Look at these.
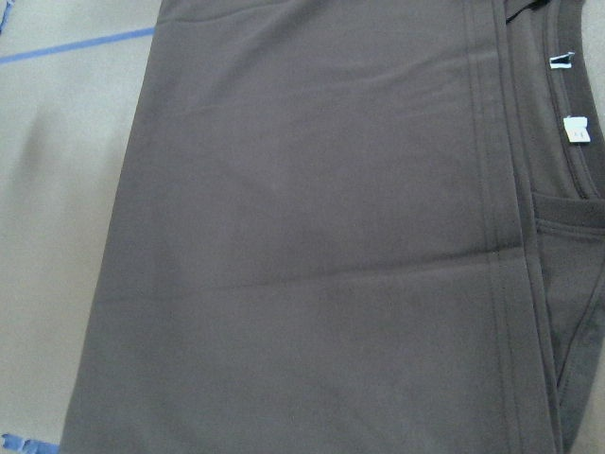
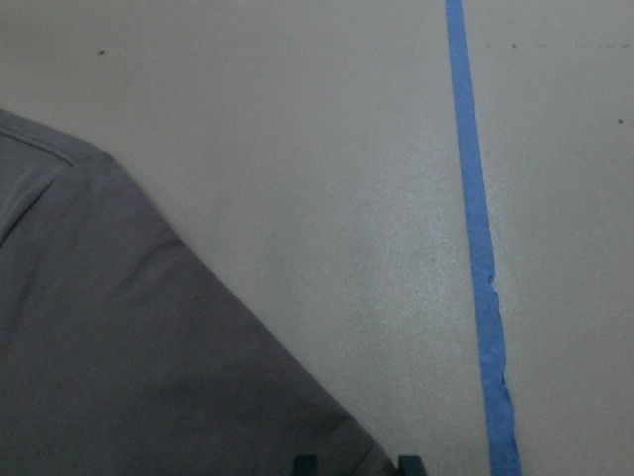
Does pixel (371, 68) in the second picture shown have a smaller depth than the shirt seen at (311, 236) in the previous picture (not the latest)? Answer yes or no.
yes
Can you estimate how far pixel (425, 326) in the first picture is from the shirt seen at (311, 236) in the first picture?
approximately 99mm
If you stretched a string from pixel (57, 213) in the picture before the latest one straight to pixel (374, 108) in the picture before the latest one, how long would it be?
approximately 302mm
